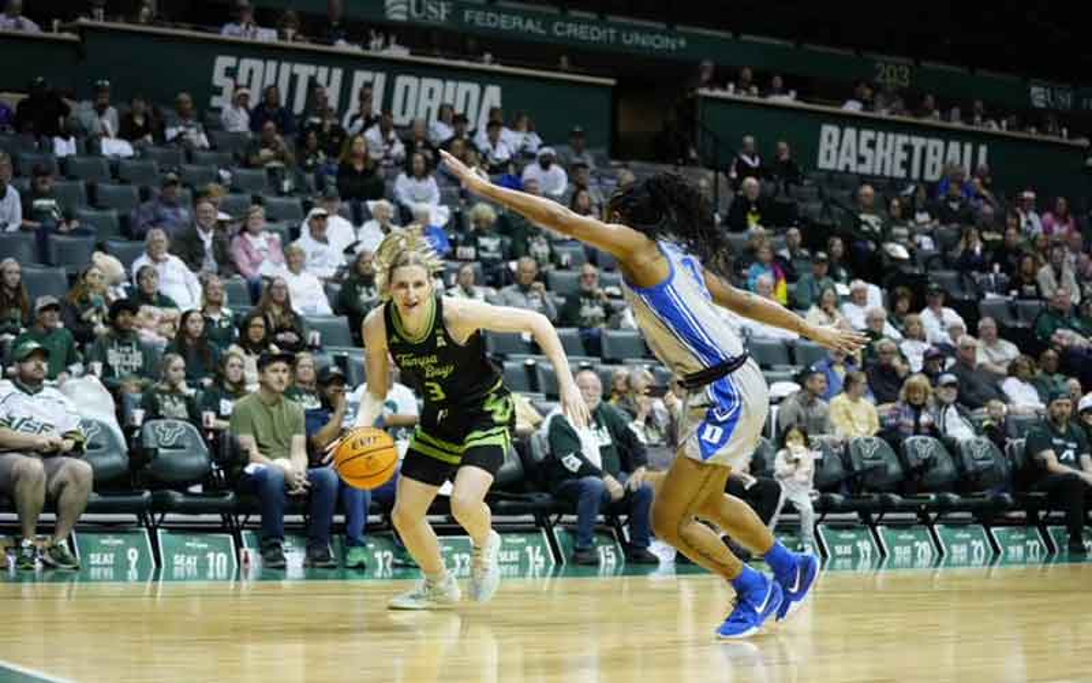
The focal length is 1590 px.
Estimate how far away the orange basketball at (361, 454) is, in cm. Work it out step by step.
Edge pixels: (332, 457), (399, 457)
Physical size ~ 30.6 cm
Apparent size = 399 - 332 = 67 px
Distance = focal length * physical size / apparent size = 1590 * 30.6 / 67 = 726.2 cm
